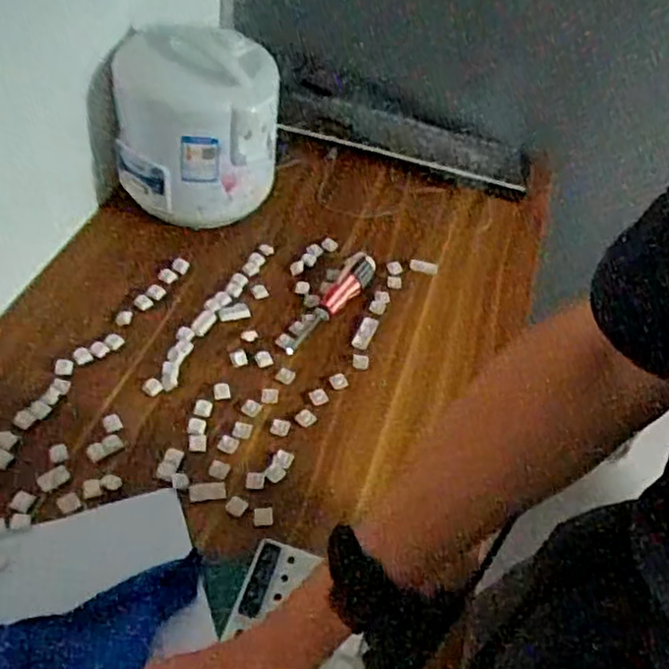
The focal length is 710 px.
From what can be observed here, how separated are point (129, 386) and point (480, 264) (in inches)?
18.88

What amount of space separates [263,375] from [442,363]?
0.212m

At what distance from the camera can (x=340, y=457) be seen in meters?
0.771

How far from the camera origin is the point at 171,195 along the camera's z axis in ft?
3.237

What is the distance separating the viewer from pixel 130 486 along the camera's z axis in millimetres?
721

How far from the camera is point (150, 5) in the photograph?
1095 millimetres

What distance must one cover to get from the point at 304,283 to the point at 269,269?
0.200 feet

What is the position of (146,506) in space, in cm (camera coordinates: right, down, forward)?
(-18.9, 17.2, 71.4)

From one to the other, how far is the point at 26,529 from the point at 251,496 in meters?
0.219

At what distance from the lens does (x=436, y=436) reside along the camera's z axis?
775 mm

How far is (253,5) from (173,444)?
2.169 feet

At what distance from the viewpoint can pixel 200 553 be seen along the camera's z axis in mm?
672

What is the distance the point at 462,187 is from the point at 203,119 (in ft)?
1.321

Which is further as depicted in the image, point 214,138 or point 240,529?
point 214,138

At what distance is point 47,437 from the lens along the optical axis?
2.470 ft

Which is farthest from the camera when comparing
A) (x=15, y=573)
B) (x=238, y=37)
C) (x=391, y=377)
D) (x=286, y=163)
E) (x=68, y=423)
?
(x=286, y=163)

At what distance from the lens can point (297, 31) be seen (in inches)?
41.55

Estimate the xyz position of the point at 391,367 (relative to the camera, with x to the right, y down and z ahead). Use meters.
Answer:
(0.070, 0.041, 0.882)

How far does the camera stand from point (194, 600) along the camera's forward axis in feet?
2.107

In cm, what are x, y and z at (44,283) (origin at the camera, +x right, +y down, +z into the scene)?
(-37.1, -6.5, 91.0)

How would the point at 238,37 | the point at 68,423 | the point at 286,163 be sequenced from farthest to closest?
the point at 286,163
the point at 238,37
the point at 68,423

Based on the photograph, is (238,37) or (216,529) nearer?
(216,529)

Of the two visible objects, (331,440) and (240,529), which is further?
(331,440)
